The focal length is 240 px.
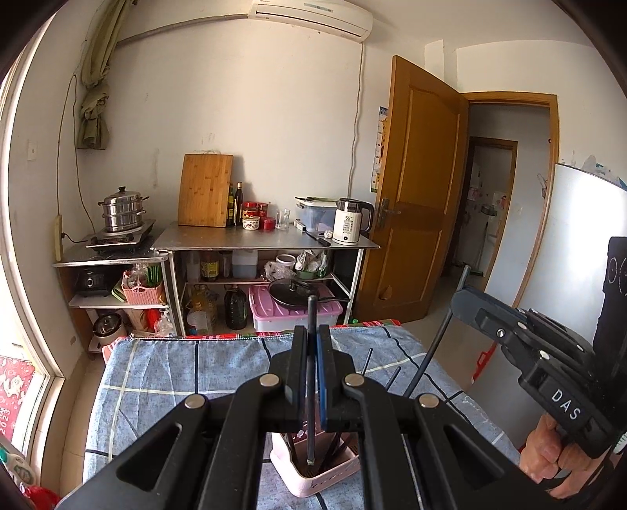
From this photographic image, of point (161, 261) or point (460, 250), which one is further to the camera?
point (460, 250)

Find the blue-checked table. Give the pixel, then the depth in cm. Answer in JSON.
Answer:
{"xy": [188, 376], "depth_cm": 40.7}

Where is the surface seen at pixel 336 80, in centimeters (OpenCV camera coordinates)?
(18.5, -128.9, 126.2)

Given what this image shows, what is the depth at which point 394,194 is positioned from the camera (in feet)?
4.467

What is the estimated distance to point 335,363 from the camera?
0.089 meters

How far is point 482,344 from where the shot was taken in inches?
66.88

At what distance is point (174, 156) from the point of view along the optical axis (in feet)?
3.850

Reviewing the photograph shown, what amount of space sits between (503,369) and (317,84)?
75.86 inches

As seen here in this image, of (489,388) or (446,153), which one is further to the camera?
(446,153)

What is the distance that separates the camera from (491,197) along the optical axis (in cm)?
292.7

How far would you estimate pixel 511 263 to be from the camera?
2001 millimetres

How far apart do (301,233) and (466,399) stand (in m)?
1.202

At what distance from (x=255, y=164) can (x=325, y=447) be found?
1.466 metres

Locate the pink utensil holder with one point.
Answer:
(319, 479)

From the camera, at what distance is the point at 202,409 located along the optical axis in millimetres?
62

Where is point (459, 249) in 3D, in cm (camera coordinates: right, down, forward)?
(223.9, -30.0, 309.4)

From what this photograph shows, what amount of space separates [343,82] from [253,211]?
3.637ft

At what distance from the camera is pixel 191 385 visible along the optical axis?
388 millimetres

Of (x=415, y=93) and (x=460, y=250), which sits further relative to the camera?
(x=460, y=250)
